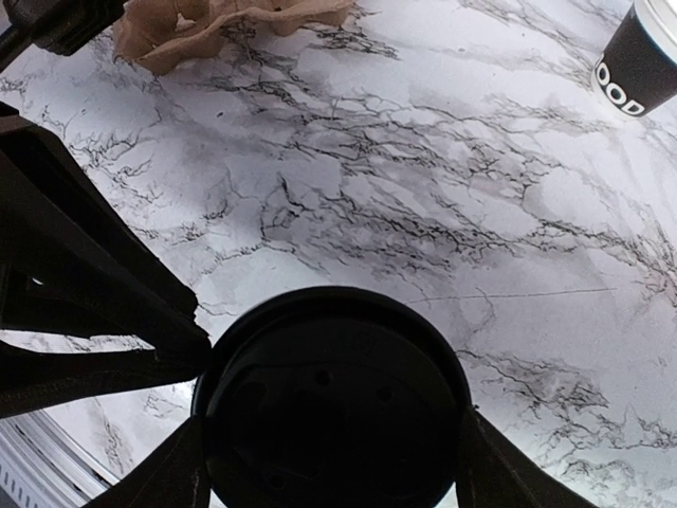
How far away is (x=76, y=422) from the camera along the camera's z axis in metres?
0.211

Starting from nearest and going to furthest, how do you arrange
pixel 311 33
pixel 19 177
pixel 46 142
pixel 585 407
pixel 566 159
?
pixel 19 177 → pixel 46 142 → pixel 585 407 → pixel 566 159 → pixel 311 33

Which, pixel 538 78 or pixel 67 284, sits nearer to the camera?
pixel 67 284

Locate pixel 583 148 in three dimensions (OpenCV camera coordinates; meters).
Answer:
(0.202, -0.081, 0.235)

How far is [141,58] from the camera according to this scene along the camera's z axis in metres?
0.222

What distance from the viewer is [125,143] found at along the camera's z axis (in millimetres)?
253

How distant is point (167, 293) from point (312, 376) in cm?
5.4

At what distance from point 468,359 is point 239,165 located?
7.79 inches

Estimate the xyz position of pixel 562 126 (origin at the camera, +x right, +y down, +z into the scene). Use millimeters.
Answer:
(186, -99, 240)

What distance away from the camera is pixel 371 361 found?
0.308 feet

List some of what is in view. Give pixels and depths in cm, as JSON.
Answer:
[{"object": "black lid", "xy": [334, 406], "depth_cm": 9.0}]

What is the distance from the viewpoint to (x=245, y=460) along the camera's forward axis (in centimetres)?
8.7

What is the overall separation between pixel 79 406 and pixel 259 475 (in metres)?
0.220

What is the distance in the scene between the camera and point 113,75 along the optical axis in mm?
270

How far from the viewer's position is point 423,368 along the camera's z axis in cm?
9.3

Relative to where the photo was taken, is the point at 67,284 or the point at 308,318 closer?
the point at 67,284

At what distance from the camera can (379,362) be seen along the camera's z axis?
0.307 ft

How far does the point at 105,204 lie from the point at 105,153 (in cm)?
20.7
